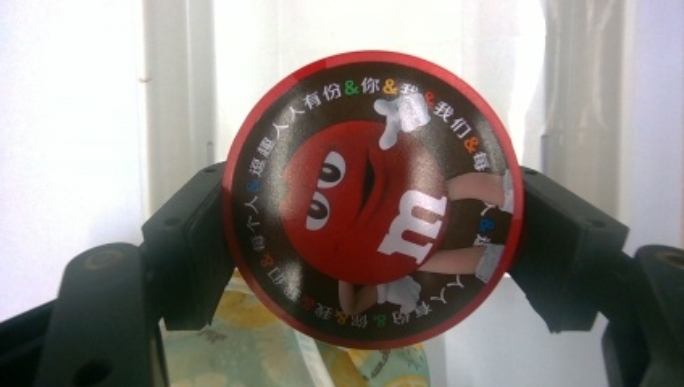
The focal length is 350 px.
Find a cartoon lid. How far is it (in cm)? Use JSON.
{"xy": [373, 186], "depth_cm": 8.0}
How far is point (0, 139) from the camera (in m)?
0.213
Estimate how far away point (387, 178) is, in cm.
8.0
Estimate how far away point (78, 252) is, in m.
0.213
